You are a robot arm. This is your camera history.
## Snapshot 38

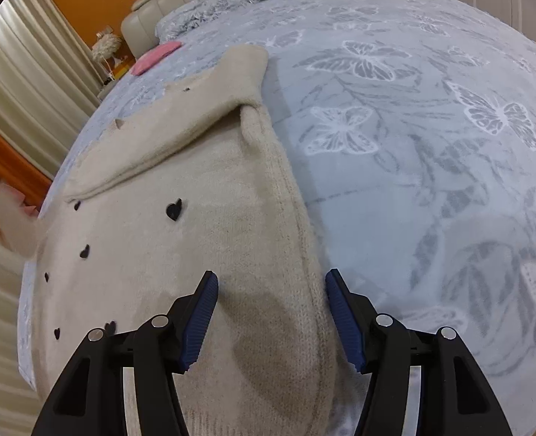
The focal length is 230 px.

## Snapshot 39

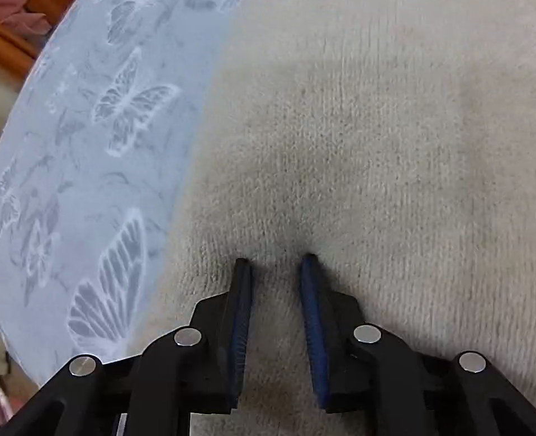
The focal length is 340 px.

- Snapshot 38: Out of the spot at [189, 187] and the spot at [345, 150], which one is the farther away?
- the spot at [189, 187]
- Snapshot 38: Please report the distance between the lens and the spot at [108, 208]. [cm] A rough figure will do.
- 24 centimeters
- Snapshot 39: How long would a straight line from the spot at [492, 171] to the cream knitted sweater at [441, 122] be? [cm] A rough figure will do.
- 4 centimeters
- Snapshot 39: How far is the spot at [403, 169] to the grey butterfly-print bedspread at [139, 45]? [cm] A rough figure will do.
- 29 centimeters
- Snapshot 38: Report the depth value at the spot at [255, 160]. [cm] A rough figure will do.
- 17 centimeters
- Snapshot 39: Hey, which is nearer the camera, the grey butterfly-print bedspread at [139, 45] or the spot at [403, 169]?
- the spot at [403, 169]
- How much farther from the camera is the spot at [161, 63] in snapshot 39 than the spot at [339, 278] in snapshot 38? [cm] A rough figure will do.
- 16 centimeters
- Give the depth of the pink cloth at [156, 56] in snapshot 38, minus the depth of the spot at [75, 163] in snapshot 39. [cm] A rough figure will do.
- 42 centimeters
